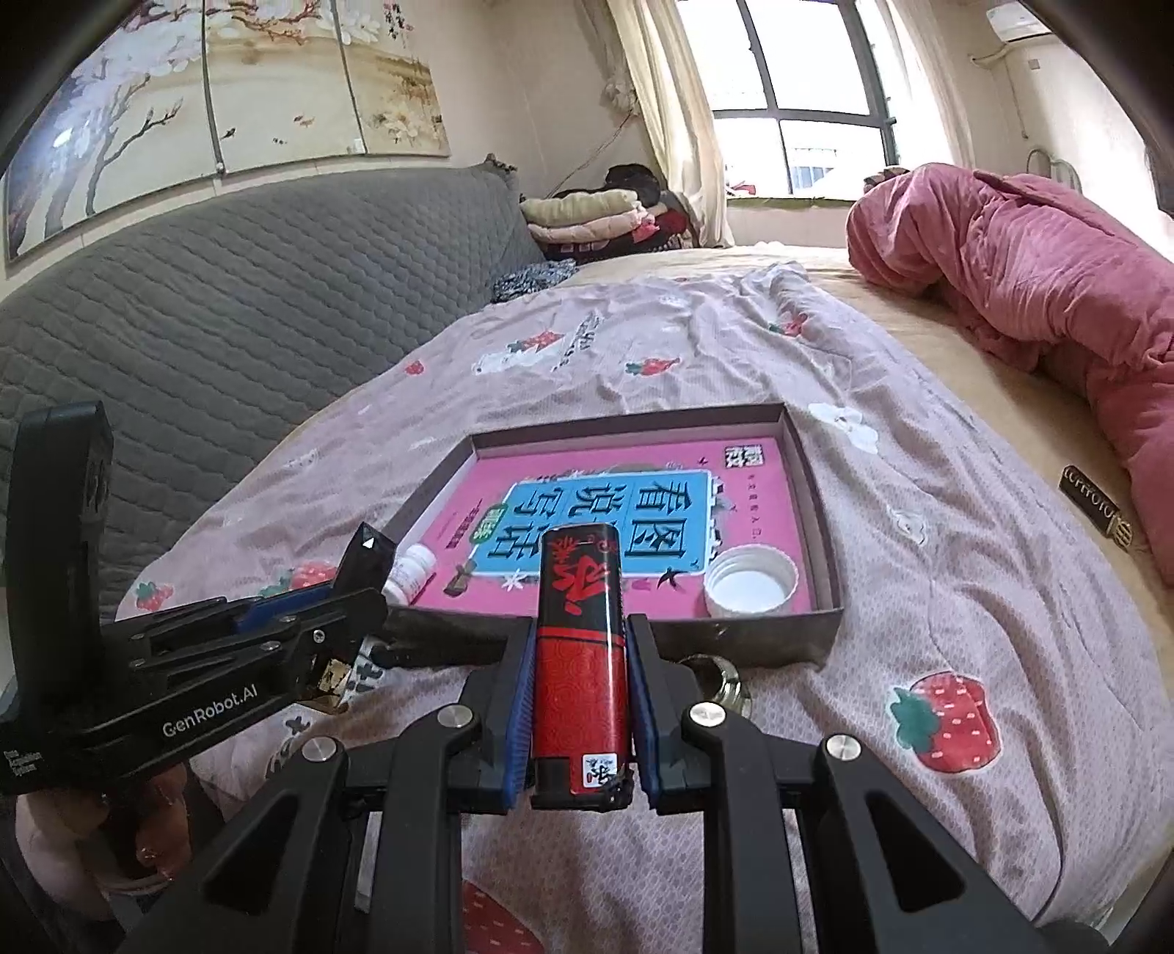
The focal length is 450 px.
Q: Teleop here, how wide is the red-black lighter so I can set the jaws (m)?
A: The red-black lighter is approximately 0.021m in width.
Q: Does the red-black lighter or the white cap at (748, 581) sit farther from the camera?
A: Measured from the camera, the farther of the red-black lighter and the white cap at (748, 581) is the white cap.
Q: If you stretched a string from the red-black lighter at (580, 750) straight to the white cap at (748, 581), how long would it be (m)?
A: Going straight from the red-black lighter at (580, 750) to the white cap at (748, 581) covers 0.165m.
